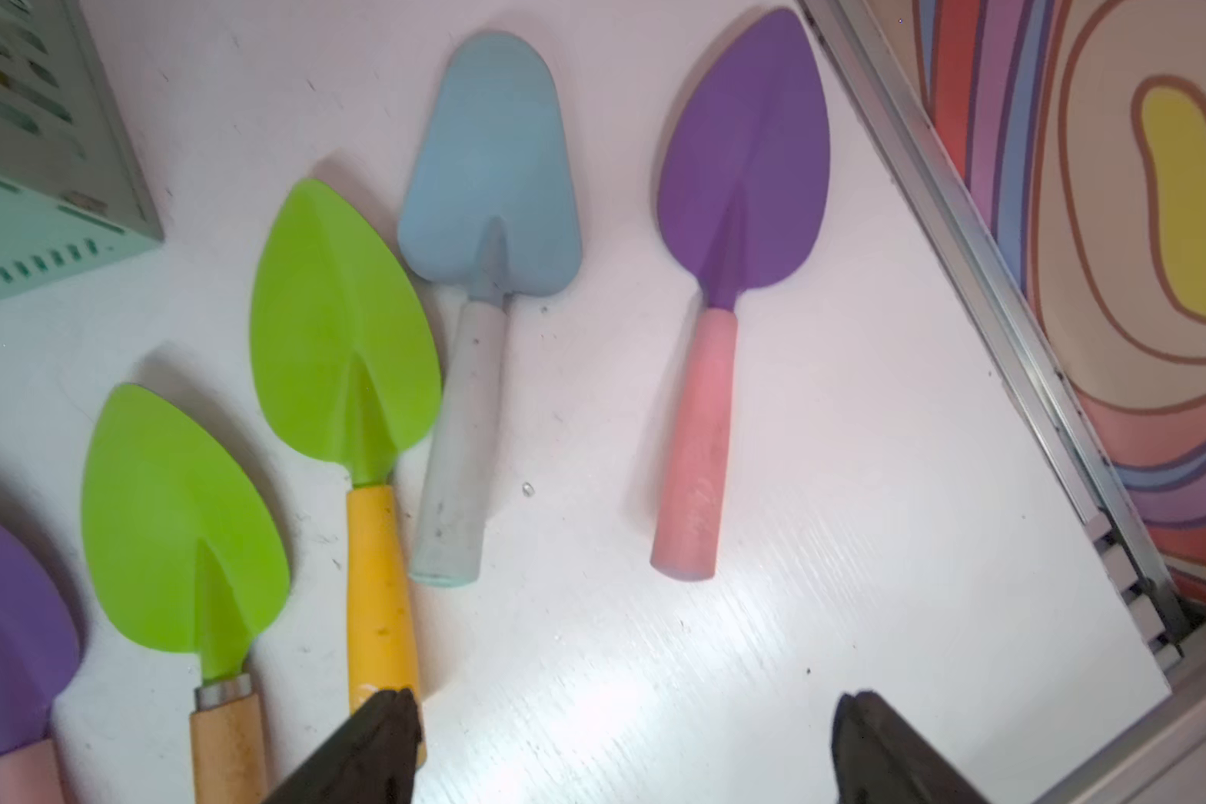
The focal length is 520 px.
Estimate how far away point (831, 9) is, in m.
0.25
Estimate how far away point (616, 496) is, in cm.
23.3
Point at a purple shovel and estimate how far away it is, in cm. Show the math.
Location: (745, 174)
Opposite edges: (694, 580), (764, 15)
Size in pixels = sqrt((764 - 694)^2 + (580 - 15)^2) = 569 px
Real size: about 23.0 cm
Depth = focal length * real size / size in pixels = 520 * 23.0 / 569 = 21.0 cm
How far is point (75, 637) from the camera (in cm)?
21.2
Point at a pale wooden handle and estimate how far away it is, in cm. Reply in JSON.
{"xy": [227, 745], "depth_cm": 20.3}
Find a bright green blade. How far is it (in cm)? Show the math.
Location: (346, 367)
Opposite edges: (250, 346), (425, 317)
Size in pixels = sqrt((425 - 250)^2 + (346 - 317)^2) = 177 px
Real size: about 7.1 cm
Depth = focal length * real size / size in pixels = 520 * 7.1 / 177 = 20.9 cm
